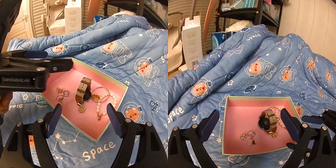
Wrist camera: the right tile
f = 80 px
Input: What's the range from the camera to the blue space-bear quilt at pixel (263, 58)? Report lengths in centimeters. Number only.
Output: 28.0
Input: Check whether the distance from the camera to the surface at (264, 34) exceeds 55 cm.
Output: No
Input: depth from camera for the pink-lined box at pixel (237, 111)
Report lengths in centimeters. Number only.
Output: 22.6
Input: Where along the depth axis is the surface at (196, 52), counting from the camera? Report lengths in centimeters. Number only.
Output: 34.6
